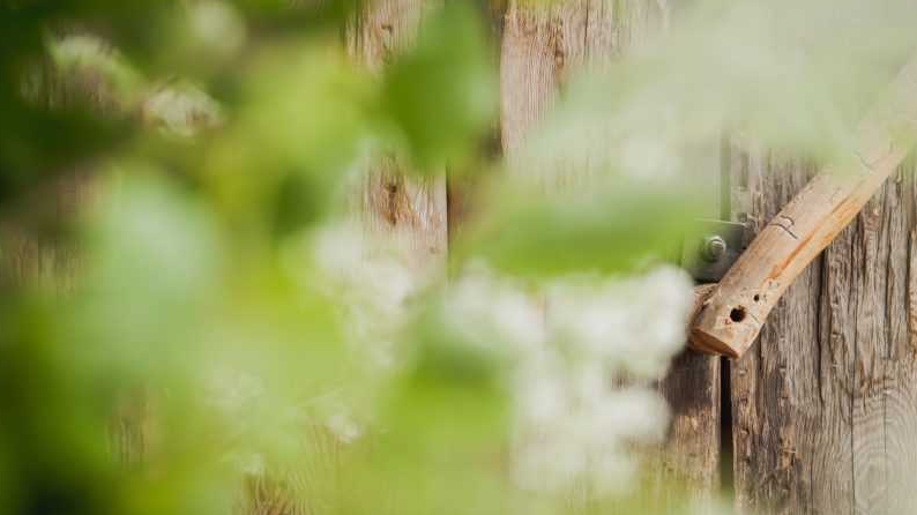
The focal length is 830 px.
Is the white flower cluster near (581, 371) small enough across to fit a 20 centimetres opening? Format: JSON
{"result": true}
